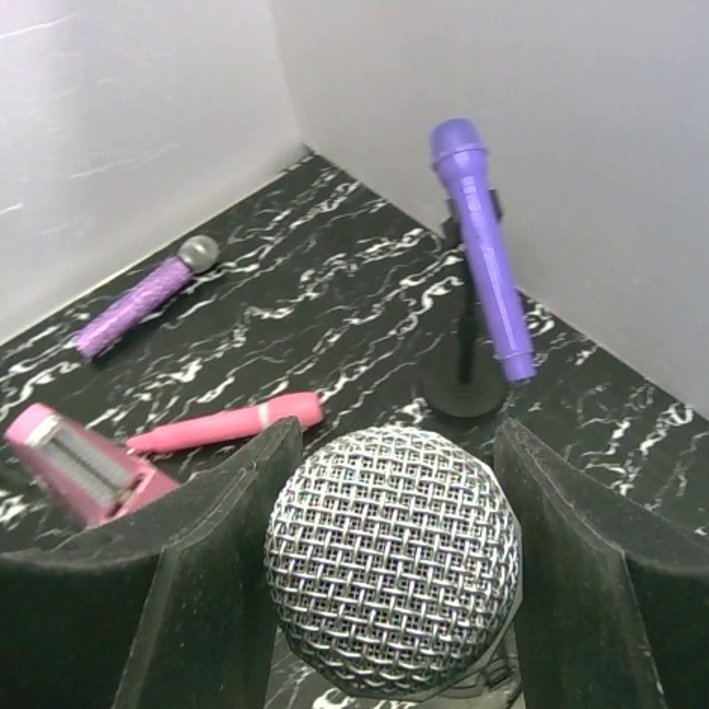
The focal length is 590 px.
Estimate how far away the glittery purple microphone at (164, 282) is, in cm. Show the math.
Real size ~ 23.9 cm
Endpoints: (82, 353), (214, 241)
Apparent size = sqrt((214 - 82)**2 + (353 - 241)**2) = 173 px
Depth = focal length * real size / apparent size = 590 * 23.9 / 173 = 81.5 cm
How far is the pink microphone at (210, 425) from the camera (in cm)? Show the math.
Real size ~ 23.7 cm
Endpoints: (127, 440), (320, 407)
Apparent size = sqrt((320 - 127)**2 + (440 - 407)**2) = 196 px
Depth = focal length * real size / apparent size = 590 * 23.7 / 196 = 71.3 cm
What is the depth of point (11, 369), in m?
0.805
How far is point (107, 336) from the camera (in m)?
0.800
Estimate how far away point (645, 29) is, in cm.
50.0
